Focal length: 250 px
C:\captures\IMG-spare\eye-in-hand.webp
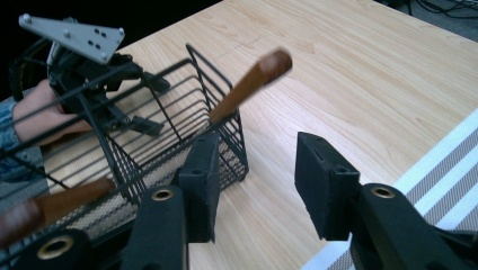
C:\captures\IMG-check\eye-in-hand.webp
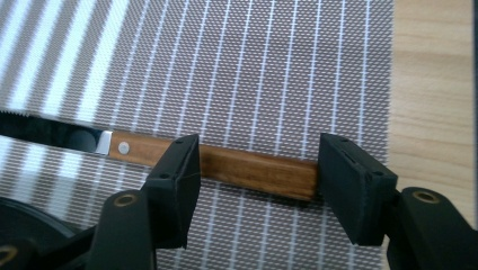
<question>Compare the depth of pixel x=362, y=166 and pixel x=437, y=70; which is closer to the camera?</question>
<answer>pixel x=362, y=166</answer>
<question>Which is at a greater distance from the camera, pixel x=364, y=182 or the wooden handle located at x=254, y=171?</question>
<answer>the wooden handle located at x=254, y=171</answer>
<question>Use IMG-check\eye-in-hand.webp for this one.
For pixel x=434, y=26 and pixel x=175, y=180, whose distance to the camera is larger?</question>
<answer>pixel x=434, y=26</answer>
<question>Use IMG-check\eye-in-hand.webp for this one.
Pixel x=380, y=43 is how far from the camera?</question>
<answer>about 12.9 centimeters</answer>
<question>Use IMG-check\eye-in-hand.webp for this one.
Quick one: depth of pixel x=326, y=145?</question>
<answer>about 8.8 centimeters</answer>
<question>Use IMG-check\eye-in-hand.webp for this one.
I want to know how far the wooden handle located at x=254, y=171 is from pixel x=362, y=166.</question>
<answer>about 5.1 centimeters</answer>
